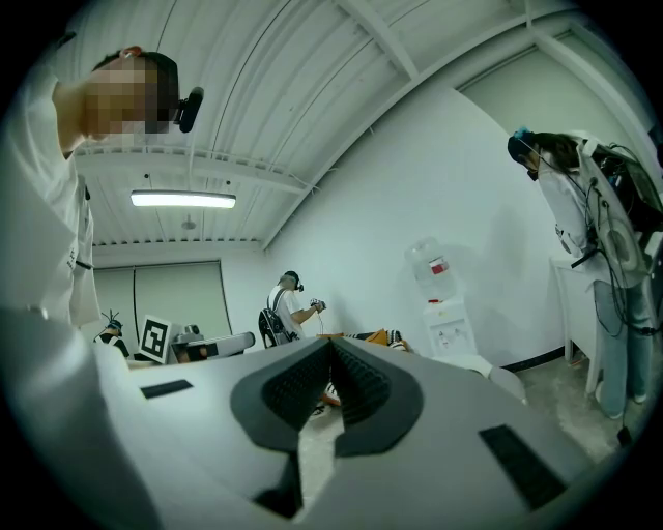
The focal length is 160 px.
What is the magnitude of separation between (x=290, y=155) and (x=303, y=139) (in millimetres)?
259

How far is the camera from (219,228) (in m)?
2.36

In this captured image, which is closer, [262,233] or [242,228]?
[242,228]

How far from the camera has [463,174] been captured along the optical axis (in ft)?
3.01

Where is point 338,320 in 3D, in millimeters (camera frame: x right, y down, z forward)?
(63, 825, 1958)

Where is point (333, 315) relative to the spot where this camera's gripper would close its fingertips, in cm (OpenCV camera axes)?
(0.1, 72.3, 191.5)

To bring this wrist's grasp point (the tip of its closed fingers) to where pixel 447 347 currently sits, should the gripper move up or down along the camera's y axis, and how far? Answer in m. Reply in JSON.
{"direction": "down", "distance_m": 0.559}

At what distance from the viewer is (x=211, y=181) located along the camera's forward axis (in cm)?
148.4

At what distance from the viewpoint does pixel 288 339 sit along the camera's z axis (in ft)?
4.51

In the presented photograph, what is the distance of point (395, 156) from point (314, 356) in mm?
1732

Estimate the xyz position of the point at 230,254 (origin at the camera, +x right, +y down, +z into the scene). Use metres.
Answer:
(-2.100, -0.078, 2.821)

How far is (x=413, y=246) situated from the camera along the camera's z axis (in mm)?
1050

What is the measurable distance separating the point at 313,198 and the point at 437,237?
175.8 centimetres

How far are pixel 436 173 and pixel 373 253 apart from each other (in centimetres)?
94.9

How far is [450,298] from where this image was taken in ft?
2.93

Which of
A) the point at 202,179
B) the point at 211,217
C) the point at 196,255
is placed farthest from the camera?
the point at 196,255

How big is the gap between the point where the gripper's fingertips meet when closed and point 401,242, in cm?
141.1

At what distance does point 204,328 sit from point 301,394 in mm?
3261

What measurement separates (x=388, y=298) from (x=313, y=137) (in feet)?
6.37

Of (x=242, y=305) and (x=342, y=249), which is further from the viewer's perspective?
(x=242, y=305)

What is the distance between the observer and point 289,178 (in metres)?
1.90

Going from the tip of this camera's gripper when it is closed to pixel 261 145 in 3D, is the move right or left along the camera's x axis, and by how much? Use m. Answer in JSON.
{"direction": "left", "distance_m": 0.769}

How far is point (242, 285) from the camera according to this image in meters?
2.79

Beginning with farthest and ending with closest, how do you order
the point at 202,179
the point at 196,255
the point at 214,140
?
1. the point at 196,255
2. the point at 202,179
3. the point at 214,140

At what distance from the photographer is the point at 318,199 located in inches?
84.59

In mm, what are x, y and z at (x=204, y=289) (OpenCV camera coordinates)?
(-2387, 582, 2355)
